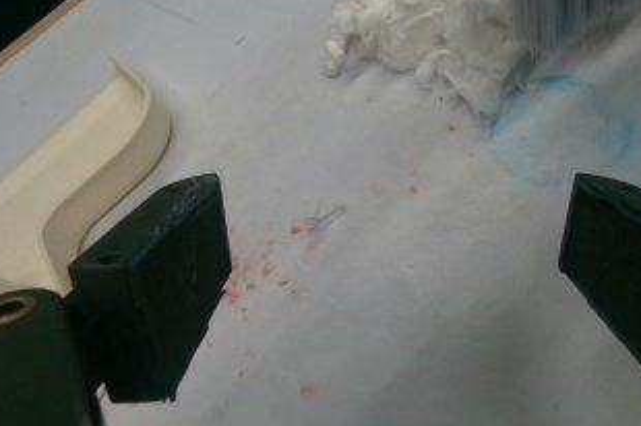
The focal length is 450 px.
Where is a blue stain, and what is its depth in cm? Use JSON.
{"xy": [563, 131], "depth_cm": 15.2}
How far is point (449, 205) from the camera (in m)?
0.152
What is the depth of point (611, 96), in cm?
15.3
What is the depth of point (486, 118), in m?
0.165
